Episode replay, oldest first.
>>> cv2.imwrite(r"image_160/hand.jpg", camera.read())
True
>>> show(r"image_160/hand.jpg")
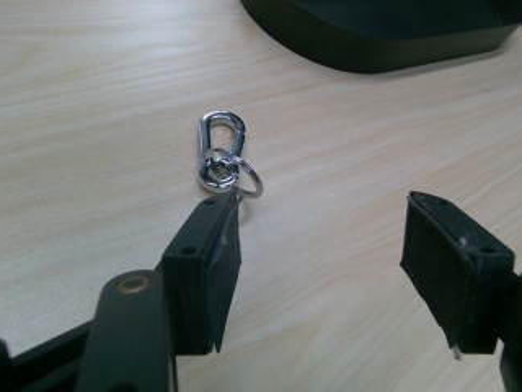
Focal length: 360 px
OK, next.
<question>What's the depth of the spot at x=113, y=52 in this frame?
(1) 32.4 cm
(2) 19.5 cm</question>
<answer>(2)</answer>
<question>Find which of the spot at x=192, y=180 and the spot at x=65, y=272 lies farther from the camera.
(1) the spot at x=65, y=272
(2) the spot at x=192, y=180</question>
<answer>(2)</answer>
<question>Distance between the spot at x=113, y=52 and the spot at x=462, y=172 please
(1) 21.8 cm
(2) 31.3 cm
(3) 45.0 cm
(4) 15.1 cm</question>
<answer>(1)</answer>
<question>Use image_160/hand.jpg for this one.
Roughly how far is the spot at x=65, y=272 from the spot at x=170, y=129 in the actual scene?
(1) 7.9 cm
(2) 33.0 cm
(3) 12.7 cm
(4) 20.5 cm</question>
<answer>(1)</answer>
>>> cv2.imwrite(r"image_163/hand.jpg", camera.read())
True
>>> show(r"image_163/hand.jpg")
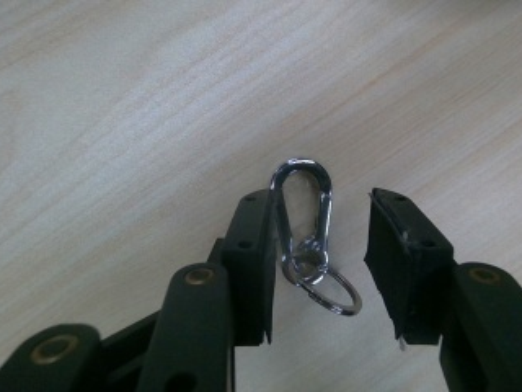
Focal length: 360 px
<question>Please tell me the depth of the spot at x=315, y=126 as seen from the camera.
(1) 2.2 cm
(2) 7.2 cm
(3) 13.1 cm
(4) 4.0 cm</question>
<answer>(3)</answer>
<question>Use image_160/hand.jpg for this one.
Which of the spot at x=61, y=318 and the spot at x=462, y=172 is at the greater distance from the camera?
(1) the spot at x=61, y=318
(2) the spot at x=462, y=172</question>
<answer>(2)</answer>
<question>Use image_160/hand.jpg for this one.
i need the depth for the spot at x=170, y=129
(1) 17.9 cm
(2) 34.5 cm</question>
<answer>(1)</answer>
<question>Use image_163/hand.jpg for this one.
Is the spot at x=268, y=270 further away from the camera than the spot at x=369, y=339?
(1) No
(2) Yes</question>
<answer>(1)</answer>
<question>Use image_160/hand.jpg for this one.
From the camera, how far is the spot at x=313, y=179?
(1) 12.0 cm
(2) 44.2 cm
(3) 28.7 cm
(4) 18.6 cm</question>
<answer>(4)</answer>
